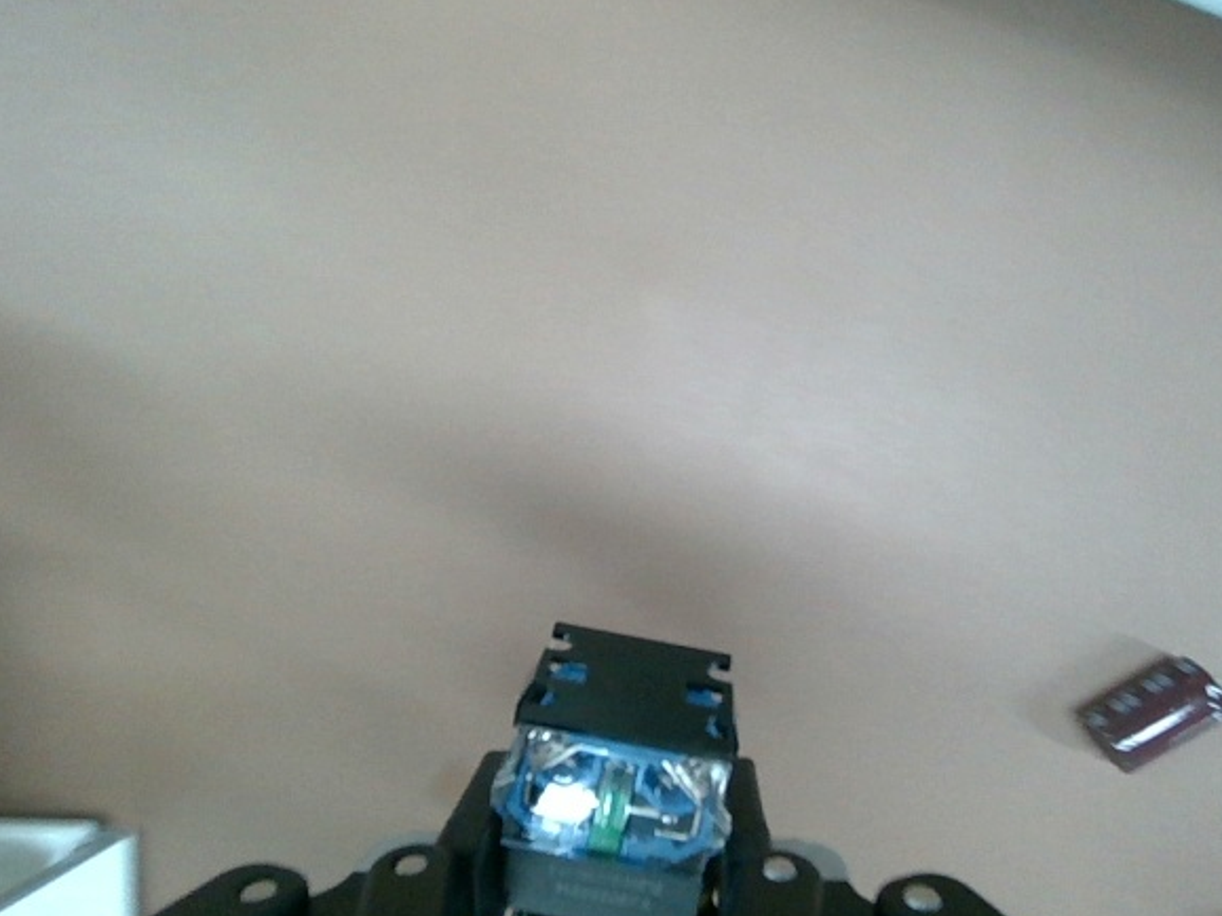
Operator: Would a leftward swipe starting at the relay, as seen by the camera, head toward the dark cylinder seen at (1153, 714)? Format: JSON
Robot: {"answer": "no"}
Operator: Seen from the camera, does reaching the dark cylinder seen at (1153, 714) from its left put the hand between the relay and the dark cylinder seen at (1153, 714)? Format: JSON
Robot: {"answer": "yes"}
